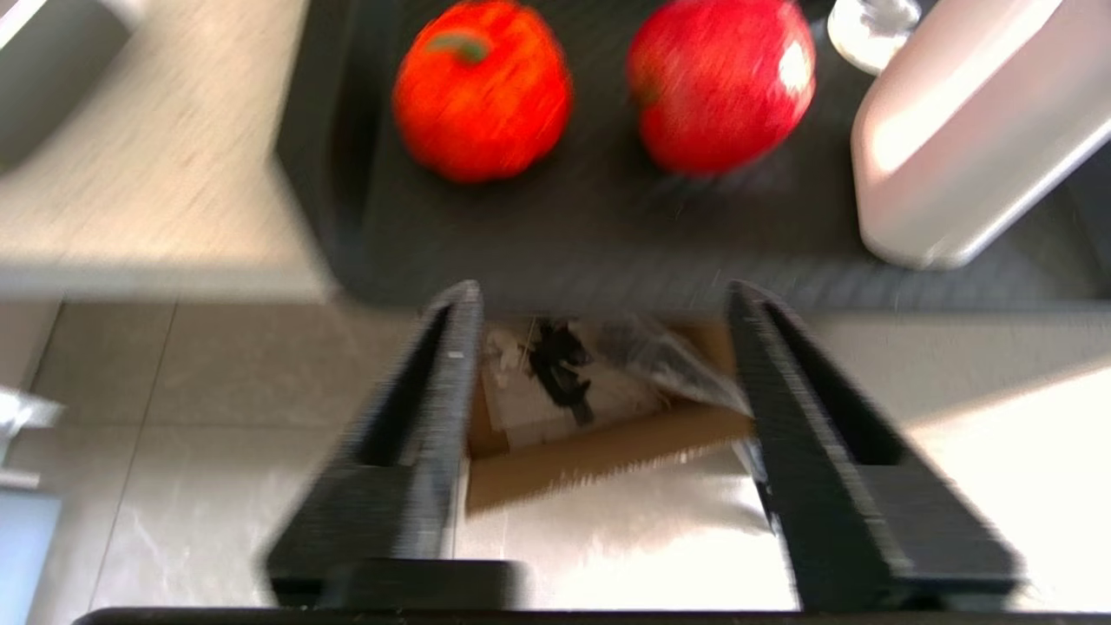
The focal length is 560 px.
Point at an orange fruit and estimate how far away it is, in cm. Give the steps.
Location: (483, 86)
Edge pixels: (392, 106), (569, 74)
Size in pixels = √((569 - 392)² + (106 - 74)²) = 180 px
Real size ≈ 8.6 cm
Distance from the camera = focal length · real size / size in pixels = 560 · 8.6 / 180 = 26.8 cm
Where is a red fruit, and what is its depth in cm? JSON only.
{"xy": [720, 83], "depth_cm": 23.6}
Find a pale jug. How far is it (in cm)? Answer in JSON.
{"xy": [963, 140], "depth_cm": 21.5}
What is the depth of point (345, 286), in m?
0.260
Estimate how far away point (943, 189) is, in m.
0.230
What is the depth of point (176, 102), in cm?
31.9
